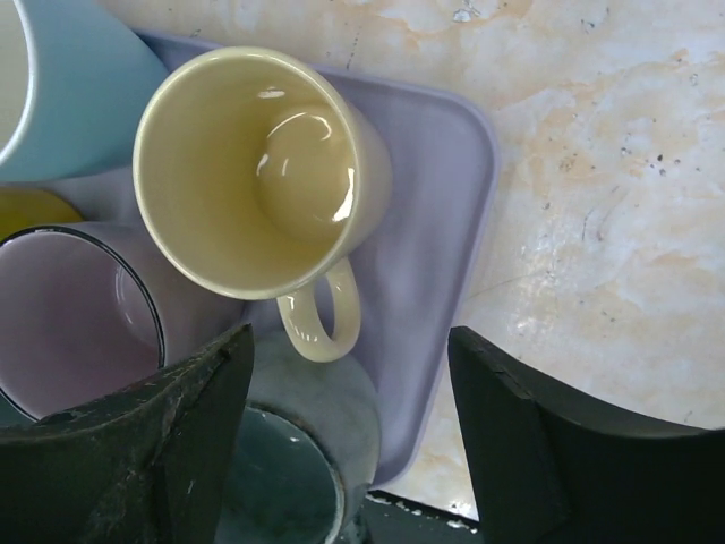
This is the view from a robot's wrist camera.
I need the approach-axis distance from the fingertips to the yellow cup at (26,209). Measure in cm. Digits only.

9.8

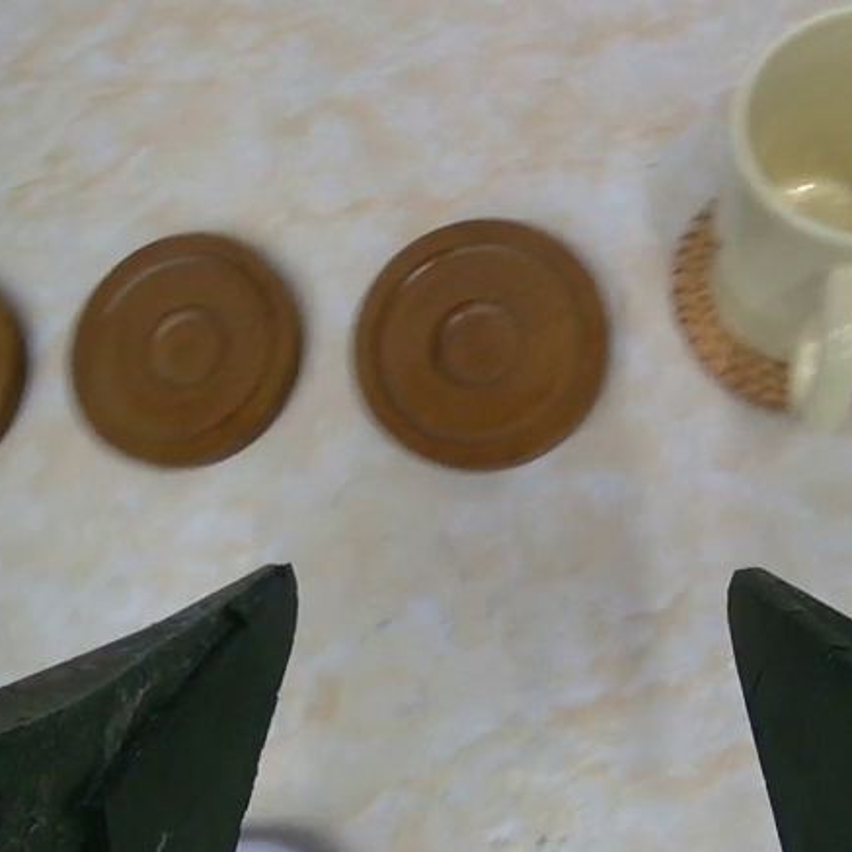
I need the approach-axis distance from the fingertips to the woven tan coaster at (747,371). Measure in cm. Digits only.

14.7

